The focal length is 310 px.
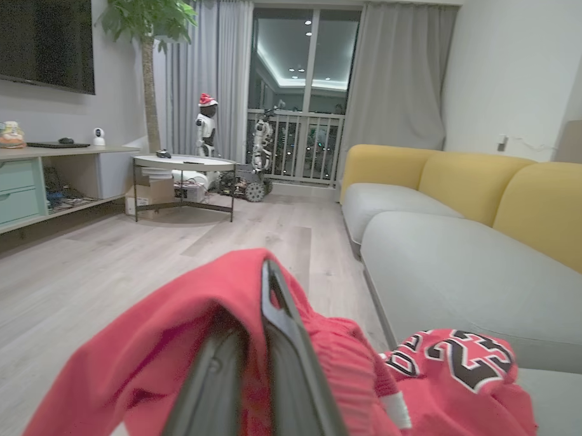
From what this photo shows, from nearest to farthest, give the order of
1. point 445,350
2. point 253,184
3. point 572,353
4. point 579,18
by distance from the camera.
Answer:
1. point 445,350
2. point 572,353
3. point 579,18
4. point 253,184

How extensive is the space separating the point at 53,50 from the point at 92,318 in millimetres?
1927

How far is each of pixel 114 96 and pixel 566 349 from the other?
10.588ft

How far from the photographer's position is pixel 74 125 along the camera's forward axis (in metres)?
2.252

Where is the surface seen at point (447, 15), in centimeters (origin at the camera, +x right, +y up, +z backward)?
(161.4, 210.2, -346.5)

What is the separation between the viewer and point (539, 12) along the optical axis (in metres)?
2.141

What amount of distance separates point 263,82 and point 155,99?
1677mm

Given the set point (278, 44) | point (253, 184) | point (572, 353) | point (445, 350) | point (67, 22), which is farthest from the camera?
point (278, 44)

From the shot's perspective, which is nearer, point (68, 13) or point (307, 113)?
point (68, 13)

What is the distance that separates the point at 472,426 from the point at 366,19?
4.085m

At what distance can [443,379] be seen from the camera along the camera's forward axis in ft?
1.147

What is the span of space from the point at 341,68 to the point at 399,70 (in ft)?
2.414

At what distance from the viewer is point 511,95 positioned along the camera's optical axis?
92.09 inches

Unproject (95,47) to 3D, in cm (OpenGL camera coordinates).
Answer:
(-158.6, 139.7, -241.7)

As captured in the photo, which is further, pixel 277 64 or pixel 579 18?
pixel 277 64

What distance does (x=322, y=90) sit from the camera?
4.050 metres

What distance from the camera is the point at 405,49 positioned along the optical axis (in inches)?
139.14

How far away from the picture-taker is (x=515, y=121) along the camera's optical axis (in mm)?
2261

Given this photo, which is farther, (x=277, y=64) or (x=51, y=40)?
(x=277, y=64)

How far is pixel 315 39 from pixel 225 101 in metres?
1.338

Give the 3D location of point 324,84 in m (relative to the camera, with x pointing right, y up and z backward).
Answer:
(0.415, 1.654, -4.038)

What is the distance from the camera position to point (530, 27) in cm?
223.1

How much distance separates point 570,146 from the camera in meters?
1.735
